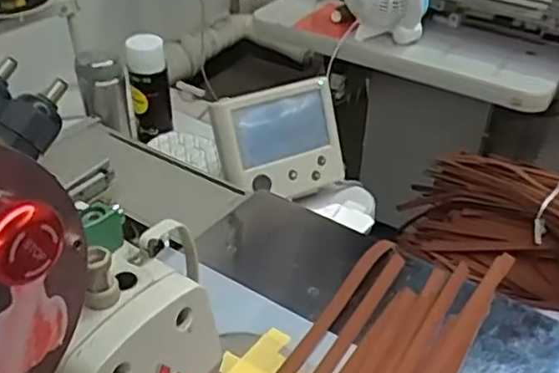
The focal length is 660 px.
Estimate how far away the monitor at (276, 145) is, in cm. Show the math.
Opposite edges: (219, 157), (338, 130)
True size ≈ 18.9 cm
Apparent size = √((338 - 219)² + (157 - 130)²) = 122 px
Distance from the camera = focal length × true size / apparent size = 660 × 18.9 / 122 = 102.2 cm
